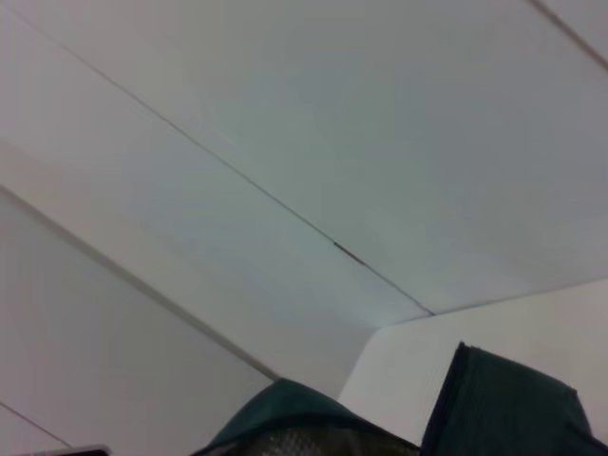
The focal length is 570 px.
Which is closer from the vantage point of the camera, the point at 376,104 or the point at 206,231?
the point at 376,104

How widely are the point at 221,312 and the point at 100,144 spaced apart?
21.02 inches

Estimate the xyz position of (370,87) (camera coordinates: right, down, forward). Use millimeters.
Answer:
(45, -106, 429)

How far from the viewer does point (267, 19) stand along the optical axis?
423mm

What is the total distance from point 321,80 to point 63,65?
1.115 feet

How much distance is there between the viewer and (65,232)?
1352 millimetres

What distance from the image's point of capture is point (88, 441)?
4.296ft

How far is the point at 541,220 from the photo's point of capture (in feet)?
1.520

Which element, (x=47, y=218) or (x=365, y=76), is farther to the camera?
(x=47, y=218)

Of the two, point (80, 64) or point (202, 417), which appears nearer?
point (80, 64)

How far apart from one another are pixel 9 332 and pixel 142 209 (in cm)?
62.1

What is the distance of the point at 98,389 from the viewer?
1.328m

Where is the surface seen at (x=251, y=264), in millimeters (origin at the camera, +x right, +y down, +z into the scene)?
(-88, 51, 856)

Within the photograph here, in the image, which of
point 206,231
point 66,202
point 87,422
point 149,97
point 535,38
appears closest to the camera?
point 535,38

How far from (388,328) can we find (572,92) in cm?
49.6

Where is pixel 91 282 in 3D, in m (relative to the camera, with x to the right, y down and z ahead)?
(-0.510, 0.122, 1.351)

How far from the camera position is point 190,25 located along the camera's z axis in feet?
1.540

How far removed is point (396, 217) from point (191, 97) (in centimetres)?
22.9

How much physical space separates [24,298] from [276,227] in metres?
0.867

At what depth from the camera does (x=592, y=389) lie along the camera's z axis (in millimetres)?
416

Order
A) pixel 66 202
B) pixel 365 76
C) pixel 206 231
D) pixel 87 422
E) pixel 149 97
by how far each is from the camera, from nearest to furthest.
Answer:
1. pixel 365 76
2. pixel 149 97
3. pixel 206 231
4. pixel 66 202
5. pixel 87 422

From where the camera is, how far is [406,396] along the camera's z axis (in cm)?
63.5

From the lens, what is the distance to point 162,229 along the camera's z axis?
0.934m
